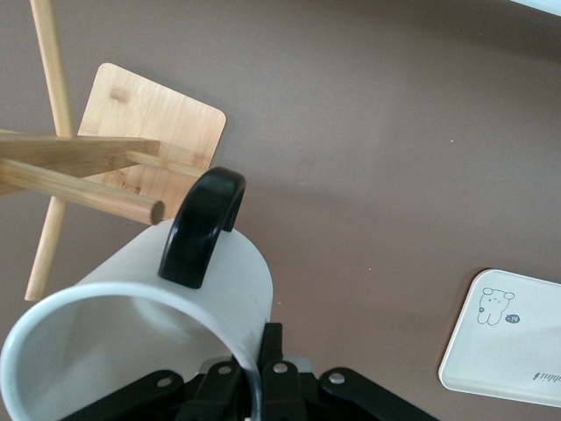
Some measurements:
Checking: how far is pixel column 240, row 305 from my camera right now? 0.133 m.
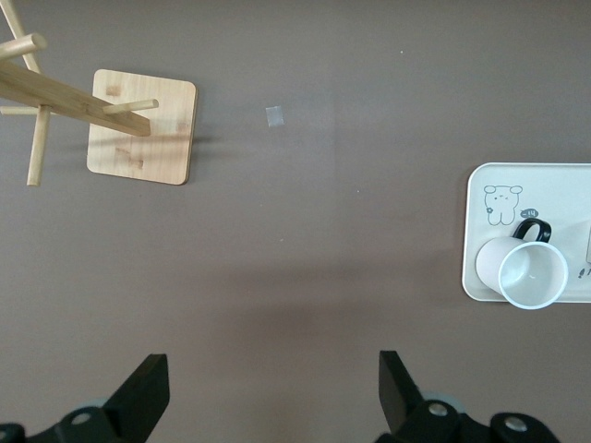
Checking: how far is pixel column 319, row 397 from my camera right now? 0.605 m.
